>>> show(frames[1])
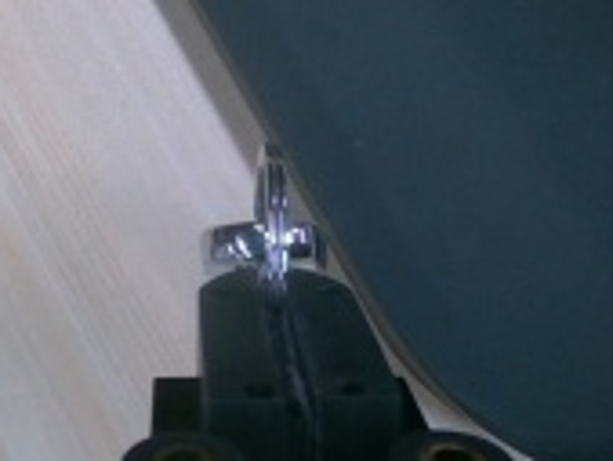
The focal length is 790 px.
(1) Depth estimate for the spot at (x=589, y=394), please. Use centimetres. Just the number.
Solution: 21.7
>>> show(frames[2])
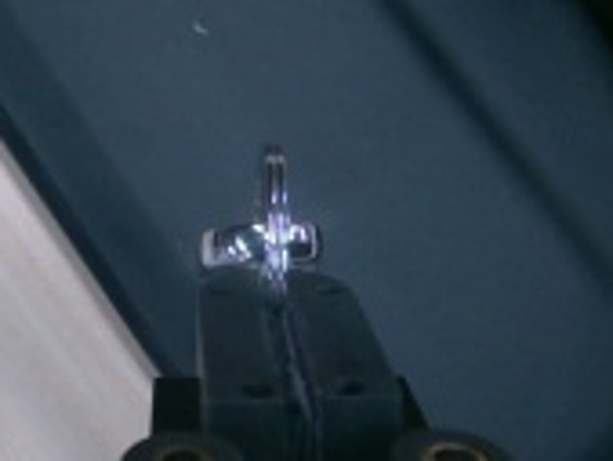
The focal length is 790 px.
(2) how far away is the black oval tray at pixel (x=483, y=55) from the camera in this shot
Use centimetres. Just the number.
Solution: 22.9
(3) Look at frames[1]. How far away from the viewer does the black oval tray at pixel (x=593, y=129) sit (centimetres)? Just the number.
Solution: 22.3
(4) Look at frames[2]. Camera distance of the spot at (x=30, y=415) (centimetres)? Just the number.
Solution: 20.5
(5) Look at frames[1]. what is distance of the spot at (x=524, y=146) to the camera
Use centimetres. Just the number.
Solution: 22.1
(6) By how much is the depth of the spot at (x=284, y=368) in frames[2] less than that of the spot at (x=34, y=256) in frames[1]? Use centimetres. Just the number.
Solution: 11.7
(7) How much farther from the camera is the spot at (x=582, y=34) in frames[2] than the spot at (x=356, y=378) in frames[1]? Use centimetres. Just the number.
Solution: 14.7
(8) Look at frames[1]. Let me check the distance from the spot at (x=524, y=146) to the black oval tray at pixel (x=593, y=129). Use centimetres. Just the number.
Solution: 1.9
